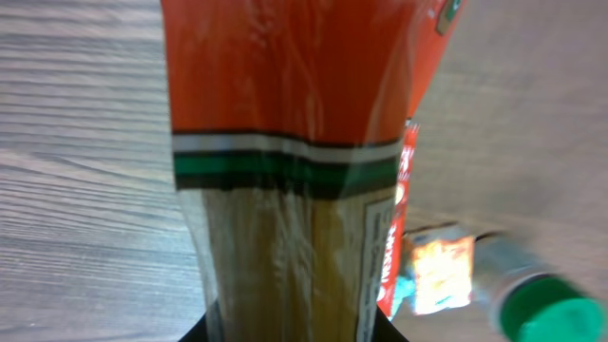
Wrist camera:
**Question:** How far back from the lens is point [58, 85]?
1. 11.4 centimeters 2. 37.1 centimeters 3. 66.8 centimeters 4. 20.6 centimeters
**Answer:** 4

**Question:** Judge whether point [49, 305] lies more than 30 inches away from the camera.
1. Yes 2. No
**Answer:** 2

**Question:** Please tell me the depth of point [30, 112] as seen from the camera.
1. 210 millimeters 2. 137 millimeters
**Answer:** 1

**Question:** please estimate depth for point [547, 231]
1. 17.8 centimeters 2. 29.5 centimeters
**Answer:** 2

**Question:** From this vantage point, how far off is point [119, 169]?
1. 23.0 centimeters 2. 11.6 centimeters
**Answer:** 1

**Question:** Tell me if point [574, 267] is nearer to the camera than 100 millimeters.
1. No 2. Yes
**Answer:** 1

